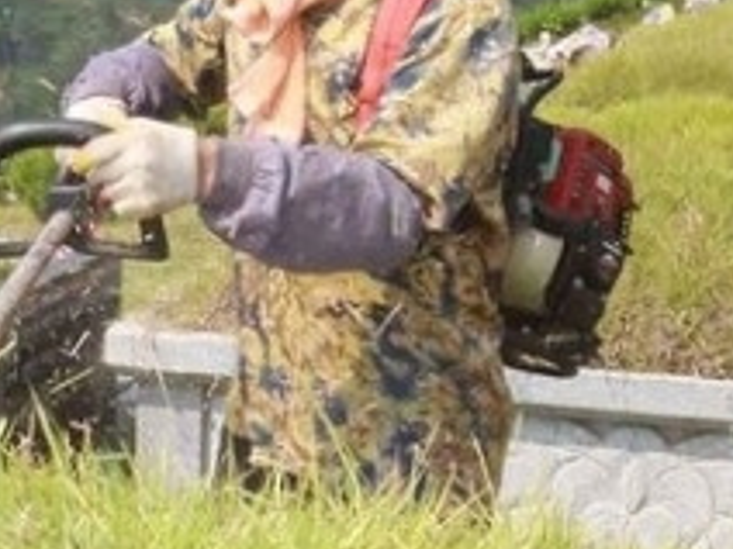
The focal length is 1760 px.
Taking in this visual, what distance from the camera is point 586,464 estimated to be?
5799 mm

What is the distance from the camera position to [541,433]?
579 cm

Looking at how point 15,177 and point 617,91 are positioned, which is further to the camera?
point 15,177

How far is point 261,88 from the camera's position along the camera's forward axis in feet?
9.58

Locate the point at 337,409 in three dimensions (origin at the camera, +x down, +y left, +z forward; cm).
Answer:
(23, 5, 307)

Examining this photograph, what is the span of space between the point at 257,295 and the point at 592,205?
24.0 inches

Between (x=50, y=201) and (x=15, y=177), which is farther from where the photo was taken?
(x=15, y=177)

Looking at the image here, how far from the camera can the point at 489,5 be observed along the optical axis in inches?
109

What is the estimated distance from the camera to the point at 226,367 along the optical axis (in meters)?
5.66

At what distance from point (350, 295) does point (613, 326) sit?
3.12 meters

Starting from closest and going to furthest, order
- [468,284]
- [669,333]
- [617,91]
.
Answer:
[468,284] < [669,333] < [617,91]

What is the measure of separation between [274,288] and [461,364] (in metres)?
0.35

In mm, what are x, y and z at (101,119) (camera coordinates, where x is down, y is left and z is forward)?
(-228, 385, 2555)

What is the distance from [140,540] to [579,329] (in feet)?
3.39

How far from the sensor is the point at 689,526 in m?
5.76

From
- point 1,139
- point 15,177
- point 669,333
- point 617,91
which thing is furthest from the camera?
point 15,177

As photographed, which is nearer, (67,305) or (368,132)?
(368,132)

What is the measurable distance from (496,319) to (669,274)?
125 inches

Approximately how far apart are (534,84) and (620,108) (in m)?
6.58

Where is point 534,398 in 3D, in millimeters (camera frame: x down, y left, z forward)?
(392, -520, 5711)

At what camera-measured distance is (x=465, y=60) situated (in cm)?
271

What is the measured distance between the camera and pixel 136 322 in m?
6.01

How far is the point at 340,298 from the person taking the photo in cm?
302
